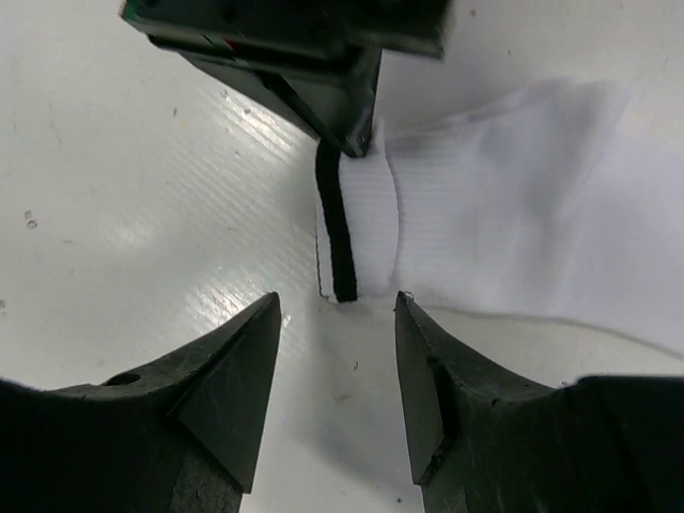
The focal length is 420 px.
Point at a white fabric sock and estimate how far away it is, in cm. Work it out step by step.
Pixel: (514, 207)
Endpoints: (492, 312), (526, 89)
Size in pixels = sqrt((526 - 492)**2 + (312 - 89)**2) = 226 px
Actual size ~ 9.9 cm
Depth = focal length * actual size / size in pixels = 420 * 9.9 / 226 = 18.4 cm
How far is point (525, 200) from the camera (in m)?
0.181
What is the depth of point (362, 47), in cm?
8.8
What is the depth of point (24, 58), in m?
0.201
